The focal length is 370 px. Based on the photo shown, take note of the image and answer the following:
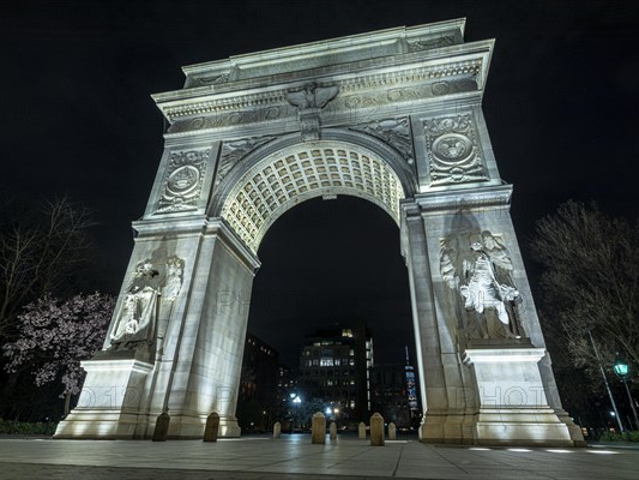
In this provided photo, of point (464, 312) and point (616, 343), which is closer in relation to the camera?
point (464, 312)

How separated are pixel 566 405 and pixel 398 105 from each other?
1313 inches

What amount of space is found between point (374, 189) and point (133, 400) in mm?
15268

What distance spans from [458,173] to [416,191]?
192 centimetres

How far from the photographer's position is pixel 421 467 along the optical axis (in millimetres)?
4284

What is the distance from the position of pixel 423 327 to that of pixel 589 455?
19.9 ft

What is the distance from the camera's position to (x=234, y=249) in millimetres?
18643

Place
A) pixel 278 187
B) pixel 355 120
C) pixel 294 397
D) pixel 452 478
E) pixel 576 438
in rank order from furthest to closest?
pixel 294 397, pixel 278 187, pixel 355 120, pixel 576 438, pixel 452 478

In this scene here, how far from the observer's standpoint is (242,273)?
19905mm

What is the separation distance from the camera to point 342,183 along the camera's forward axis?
22367mm

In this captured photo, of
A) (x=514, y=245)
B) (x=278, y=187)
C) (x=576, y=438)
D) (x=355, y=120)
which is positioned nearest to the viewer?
(x=576, y=438)

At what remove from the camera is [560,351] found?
89.6 feet

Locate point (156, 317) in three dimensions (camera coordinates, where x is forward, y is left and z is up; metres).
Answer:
(14.65, 6.32, -2.99)

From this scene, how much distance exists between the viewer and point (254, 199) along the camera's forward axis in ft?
68.6

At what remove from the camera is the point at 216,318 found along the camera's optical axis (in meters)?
16.4

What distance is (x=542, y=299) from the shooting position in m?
27.7

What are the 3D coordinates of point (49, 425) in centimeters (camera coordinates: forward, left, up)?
(2236, 1579, -1085)

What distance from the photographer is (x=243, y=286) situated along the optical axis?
1992 centimetres

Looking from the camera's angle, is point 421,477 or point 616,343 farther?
point 616,343

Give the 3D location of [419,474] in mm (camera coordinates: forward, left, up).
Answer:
(3555, -966, -2267)

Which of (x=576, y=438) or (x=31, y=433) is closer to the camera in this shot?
(x=576, y=438)

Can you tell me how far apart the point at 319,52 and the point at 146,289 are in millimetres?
16295

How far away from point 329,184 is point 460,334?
13343mm
